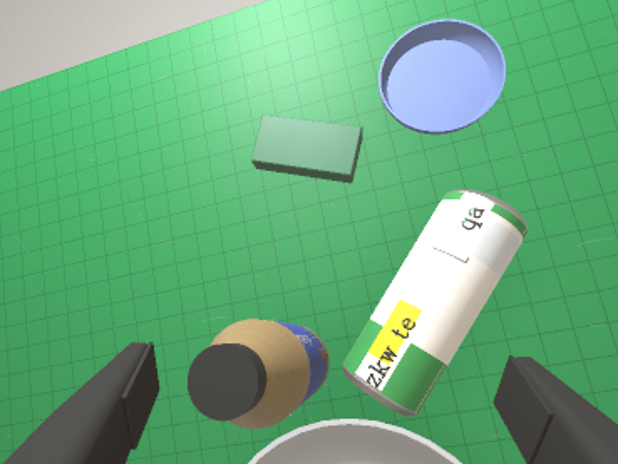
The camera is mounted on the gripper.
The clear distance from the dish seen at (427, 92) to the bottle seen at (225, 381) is 15.6 cm.
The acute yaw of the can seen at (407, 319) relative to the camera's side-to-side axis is 58 degrees.
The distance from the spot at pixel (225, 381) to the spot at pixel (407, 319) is 11.9 cm.
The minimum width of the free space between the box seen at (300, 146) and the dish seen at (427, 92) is 2.1 cm.
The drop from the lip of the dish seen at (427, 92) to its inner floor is 1.3 cm.
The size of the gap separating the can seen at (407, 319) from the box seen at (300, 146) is 6.2 cm.
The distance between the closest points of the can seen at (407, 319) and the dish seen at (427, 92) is 4.7 cm.
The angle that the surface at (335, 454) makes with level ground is 43 degrees.
